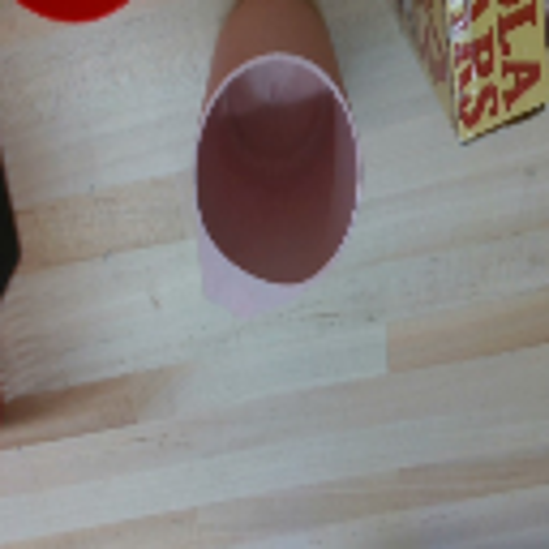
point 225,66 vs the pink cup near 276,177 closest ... point 225,66
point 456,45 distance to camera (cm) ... 15.5
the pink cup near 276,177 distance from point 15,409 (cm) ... 21.7
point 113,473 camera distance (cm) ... 38.3
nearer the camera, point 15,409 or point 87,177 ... point 87,177
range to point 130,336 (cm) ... 34.1
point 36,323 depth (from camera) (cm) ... 33.6
